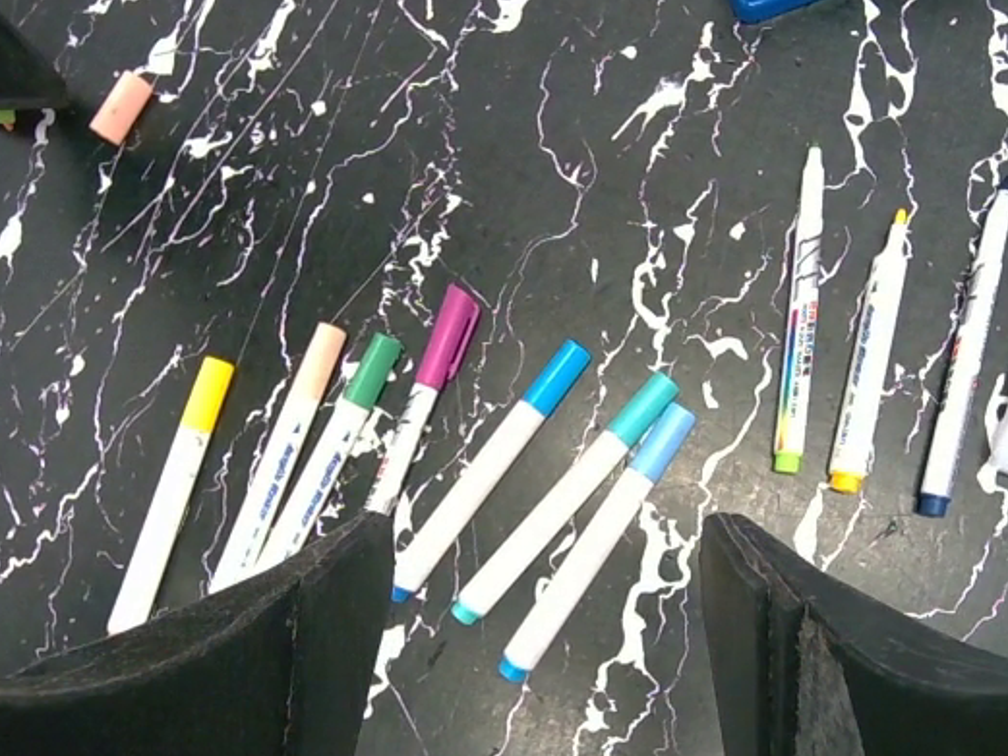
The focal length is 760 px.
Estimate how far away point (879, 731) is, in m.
0.066
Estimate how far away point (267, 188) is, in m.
0.327
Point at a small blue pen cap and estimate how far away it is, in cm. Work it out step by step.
Position in the image: (567, 366)
Edges: (534, 409), (581, 347)
Size in pixels = √((581 - 534)² + (409 - 347)²) = 78 px
Real size ≈ 3.0 cm
Distance = focal length · real size / size in pixels = 760 · 3.0 / 78 = 29.2 cm
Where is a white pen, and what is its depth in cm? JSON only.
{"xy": [188, 451], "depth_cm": 30.8}
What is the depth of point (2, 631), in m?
0.318
